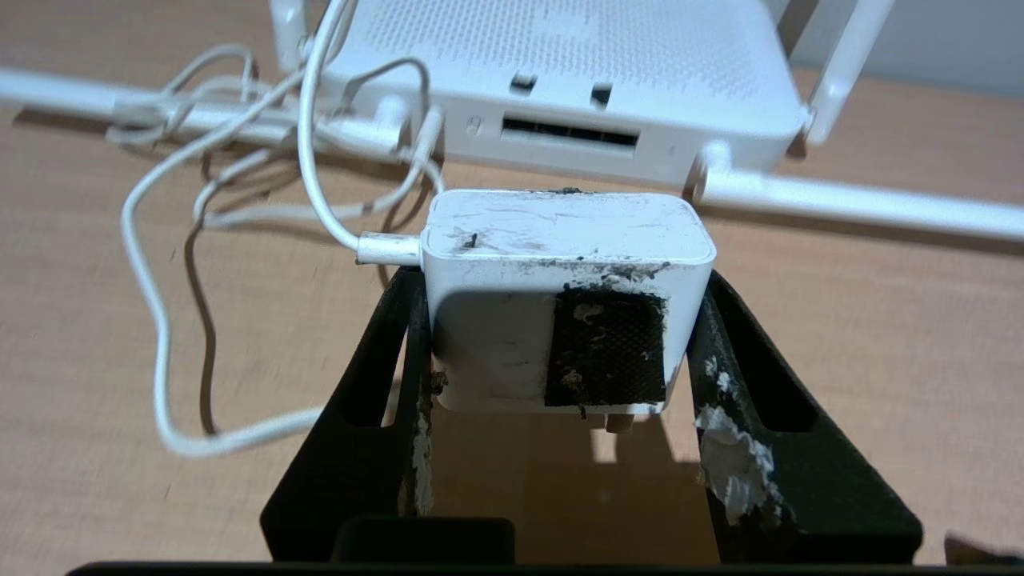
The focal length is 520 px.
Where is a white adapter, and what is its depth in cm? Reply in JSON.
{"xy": [566, 270], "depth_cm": 9.9}
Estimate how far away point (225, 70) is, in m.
0.25
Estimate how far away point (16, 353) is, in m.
0.17
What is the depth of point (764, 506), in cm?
7.6
